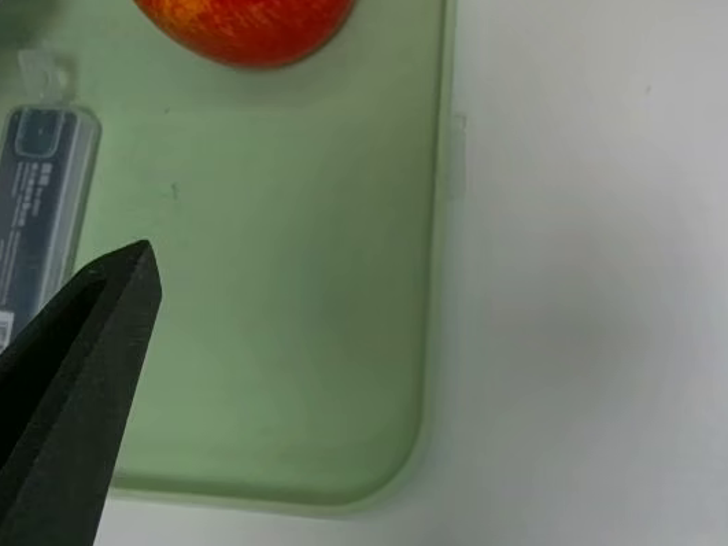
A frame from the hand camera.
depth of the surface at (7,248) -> 34.9 cm.
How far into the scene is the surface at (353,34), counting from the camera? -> 33.6 cm.
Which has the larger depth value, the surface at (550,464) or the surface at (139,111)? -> The surface at (139,111).
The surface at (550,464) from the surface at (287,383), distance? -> 9.6 cm.
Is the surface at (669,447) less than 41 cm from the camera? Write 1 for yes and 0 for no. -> 1
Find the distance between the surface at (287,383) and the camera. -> 31.6 cm.
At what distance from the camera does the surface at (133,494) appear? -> 32.5 cm.
